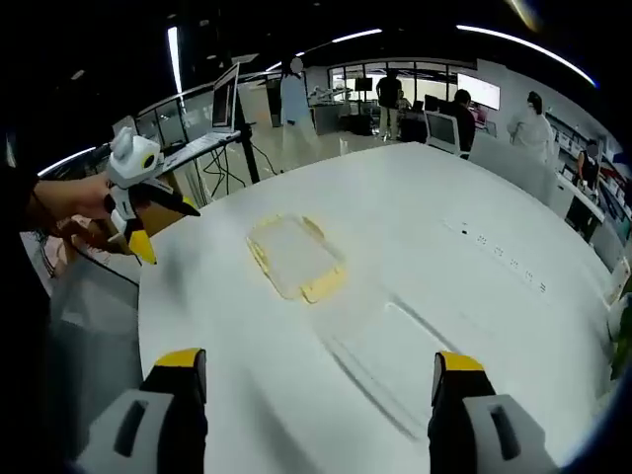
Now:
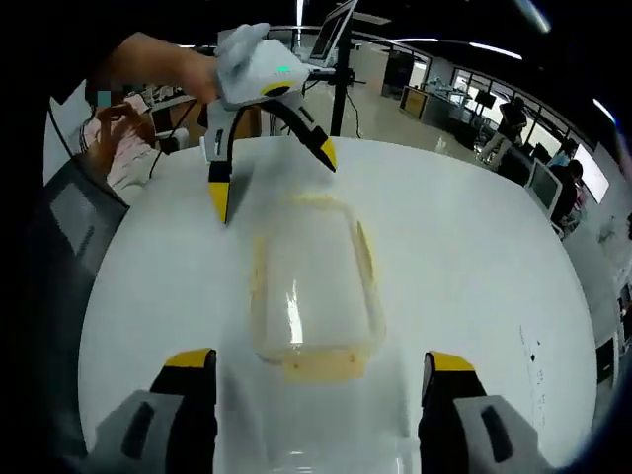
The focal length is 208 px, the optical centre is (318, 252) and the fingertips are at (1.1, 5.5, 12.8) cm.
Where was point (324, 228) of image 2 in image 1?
[285, 232]
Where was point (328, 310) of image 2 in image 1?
[310, 261]
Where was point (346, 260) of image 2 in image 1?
[306, 238]
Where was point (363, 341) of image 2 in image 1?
[336, 263]
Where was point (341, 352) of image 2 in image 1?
[328, 271]
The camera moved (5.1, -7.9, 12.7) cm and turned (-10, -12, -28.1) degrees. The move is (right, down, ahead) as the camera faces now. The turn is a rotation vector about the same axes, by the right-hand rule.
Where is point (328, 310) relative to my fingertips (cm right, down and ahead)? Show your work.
Same point in image 1: (310, 261)
Lens distortion: small
Without the rotation = (310, 261) rotated by (10, 12, 28.1) degrees = (358, 231)
Disparity in y = 231 - 310 = -79 px
Pixels from centre = 231 - 252 = -21 px
Depth = (focal length * move down - pixels from centre * move ahead) / disparity = (208 * (-7.9) - (-21) * 12.7) / (-79) = (-1643.2 - (-266.7)) / (-79) = -1376.5 / (-79) = 17.4 cm
Right of the camera = (x - centre x) * depth / focal length = (328 - 318) * 17.4 / 208 = 0.8 cm
Down from the camera = (y - centre y) * depth / focal length = (310 - 252) * 17.4 / 208 = 4.9 cm
Offset = (right, down, depth) - fingertips = (0.8, 4.9, 17.4) - (1.1, 5.5, 12.8) = (-0.3, -0.6, 4.6) cm
Would the fingertips close on that exact spot? no
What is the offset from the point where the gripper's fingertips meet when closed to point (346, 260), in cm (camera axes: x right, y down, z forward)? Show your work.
Same point in image 1: (306, 238)
Lens distortion: small
Without the rotation = (306, 238) rotated by (10, 12, 28.1) degrees = (366, 208)
Disparity in y = 208 - 260 = -52 px
Pixels from centre = 208 - 252 = -44 px
Depth = (focal length * move down - pixels from centre * move ahead) / disparity = (208 * (-7.9) - (-44) * 12.7) / (-52) = (-1643.2 - (-558.8)) / (-52) = -1084.4 / (-52) = 20.9 cm
Right of the camera = (x - centre x) * depth / focal length = (346 - 318) * 20.9 / 208 = 2.8 cm
Down from the camera = (y - centre y) * depth / focal length = (260 - 252) * 20.9 / 208 = 0.8 cm
Offset = (right, down, depth) - fingertips = (2.8, 0.8, 20.9) - (1.1, 5.5, 12.8) = (1.7, -4.7, 8.1) cm
Would the fingertips close on that exact spot? no
